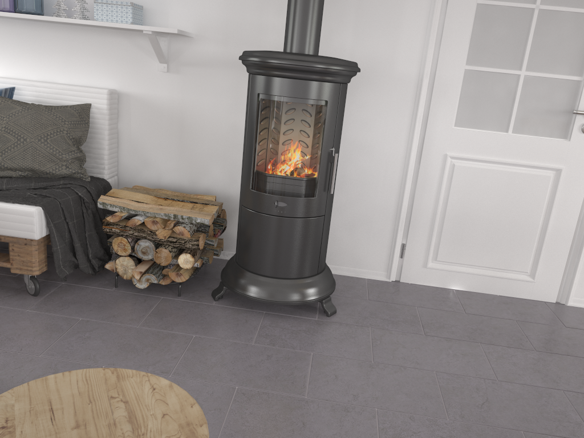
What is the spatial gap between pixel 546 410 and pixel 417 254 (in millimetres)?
1152

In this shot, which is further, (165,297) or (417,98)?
(417,98)

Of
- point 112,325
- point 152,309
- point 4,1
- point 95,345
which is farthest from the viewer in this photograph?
point 4,1

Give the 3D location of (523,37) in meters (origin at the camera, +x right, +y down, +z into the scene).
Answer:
(1.17, -0.91, 2.55)

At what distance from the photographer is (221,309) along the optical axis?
94.4 inches

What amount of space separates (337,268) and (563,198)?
1.28m

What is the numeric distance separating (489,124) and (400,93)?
499 mm

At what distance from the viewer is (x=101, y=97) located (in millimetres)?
2722

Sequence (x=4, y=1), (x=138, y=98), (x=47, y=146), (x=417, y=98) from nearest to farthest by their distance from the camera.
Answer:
(x=47, y=146) < (x=417, y=98) < (x=138, y=98) < (x=4, y=1)

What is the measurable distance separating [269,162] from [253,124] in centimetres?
19

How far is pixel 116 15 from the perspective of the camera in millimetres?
2533

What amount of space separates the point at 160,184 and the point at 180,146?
259 mm

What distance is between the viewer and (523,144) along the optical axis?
105 inches

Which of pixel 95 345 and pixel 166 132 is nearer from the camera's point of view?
pixel 95 345

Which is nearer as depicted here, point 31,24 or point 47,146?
point 47,146

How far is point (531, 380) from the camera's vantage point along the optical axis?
2.07 meters

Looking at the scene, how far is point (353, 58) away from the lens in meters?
2.64

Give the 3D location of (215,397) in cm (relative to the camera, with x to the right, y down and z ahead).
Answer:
(-27, 62, 176)

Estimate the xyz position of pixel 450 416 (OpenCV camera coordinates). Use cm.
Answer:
(56, 70, 179)

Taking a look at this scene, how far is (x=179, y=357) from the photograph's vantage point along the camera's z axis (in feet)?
6.48

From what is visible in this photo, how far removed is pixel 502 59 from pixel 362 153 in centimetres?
85

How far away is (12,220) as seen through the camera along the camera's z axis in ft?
7.24

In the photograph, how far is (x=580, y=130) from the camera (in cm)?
262
